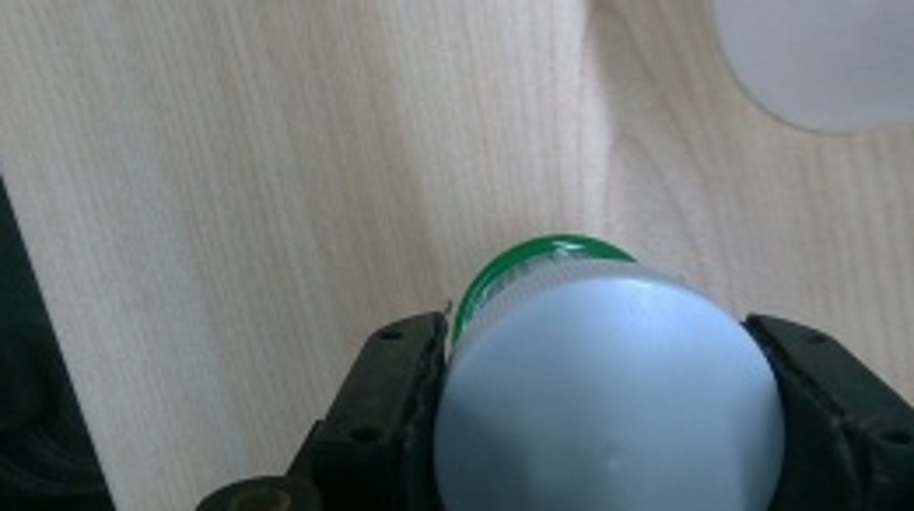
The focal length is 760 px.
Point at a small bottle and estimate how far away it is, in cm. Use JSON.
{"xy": [607, 421], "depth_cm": 8.2}
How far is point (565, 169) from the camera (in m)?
0.169
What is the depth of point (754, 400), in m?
0.084
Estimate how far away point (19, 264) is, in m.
0.240
